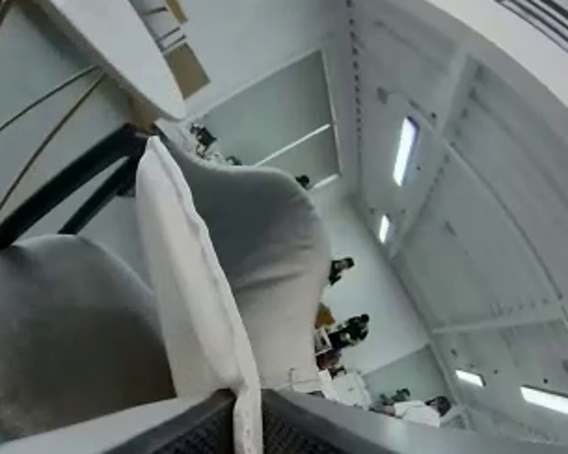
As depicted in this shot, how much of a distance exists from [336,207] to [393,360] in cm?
301.4

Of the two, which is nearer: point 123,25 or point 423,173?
point 123,25

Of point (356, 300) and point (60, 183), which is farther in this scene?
point (356, 300)

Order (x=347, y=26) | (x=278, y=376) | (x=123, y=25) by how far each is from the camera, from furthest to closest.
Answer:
(x=347, y=26), (x=278, y=376), (x=123, y=25)

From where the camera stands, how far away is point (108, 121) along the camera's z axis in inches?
72.26

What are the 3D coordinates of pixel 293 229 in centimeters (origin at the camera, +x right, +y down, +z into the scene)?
(2.0, 0.6, 59.7)

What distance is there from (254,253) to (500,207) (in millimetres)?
2702

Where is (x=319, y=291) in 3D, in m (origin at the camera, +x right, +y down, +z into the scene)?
(0.076, 0.133, 0.582)

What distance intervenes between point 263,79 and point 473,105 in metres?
2.54

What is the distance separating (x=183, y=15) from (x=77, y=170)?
2.78 metres

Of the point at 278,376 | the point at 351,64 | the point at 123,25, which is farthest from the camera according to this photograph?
the point at 351,64

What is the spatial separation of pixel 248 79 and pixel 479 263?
12.100 ft

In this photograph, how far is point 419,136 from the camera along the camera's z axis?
309.9 centimetres

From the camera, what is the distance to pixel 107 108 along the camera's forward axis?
1.89 metres

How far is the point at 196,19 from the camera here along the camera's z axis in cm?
249.1

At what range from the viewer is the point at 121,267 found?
1.361 feet

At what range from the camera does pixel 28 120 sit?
36.25 inches

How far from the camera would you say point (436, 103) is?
8.742 ft

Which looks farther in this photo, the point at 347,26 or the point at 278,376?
the point at 347,26

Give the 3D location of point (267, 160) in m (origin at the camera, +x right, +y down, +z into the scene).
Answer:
(-0.289, -1.202, 5.076)

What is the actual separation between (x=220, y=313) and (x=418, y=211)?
177.64 inches

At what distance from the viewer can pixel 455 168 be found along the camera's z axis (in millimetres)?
2926

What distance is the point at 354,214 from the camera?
5.22 metres
